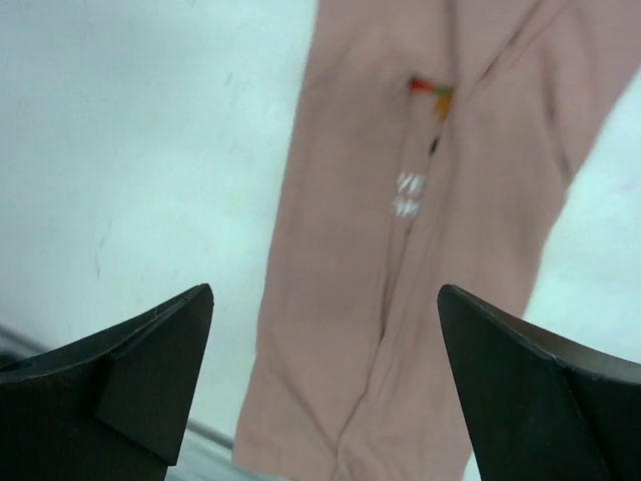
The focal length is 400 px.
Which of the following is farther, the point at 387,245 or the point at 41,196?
the point at 41,196

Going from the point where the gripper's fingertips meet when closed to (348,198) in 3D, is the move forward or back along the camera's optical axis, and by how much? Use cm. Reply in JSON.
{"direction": "forward", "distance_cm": 20.2}

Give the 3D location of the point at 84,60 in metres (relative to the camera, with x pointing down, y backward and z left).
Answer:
(-0.195, -0.407, 0.255)

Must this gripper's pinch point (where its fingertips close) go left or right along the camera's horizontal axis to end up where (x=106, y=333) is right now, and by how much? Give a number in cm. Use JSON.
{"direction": "left", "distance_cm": 5.3}

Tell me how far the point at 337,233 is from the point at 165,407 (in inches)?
10.34

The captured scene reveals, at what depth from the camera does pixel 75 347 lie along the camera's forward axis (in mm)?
88

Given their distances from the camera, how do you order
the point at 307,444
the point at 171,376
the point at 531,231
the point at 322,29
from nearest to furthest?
the point at 171,376, the point at 531,231, the point at 322,29, the point at 307,444

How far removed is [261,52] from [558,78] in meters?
0.249

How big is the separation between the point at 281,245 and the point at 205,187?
0.096 meters

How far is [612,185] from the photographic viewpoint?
0.305 metres

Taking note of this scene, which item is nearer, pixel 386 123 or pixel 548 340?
pixel 548 340

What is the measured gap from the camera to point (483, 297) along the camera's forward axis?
33.4 cm

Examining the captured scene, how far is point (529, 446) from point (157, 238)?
0.395 metres

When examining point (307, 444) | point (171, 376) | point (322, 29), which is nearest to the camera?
point (171, 376)

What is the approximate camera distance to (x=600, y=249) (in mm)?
312

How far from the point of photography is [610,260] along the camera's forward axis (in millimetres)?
311

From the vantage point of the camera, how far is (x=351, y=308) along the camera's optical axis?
366mm

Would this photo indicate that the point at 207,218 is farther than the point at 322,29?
Yes

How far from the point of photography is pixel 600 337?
1.047 feet

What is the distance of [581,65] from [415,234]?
0.570ft

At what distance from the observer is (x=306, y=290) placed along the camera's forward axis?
37.4cm

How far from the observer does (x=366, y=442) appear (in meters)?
0.376

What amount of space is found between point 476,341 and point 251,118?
12.47 inches

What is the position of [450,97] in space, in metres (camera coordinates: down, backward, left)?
(-0.121, -0.319, -0.099)

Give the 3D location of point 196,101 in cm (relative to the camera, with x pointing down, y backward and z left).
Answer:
(-14.1, -38.1, 12.8)

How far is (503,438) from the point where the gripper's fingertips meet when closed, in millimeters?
75

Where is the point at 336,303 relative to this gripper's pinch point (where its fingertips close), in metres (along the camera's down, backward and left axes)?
(0.035, -0.219, -0.008)
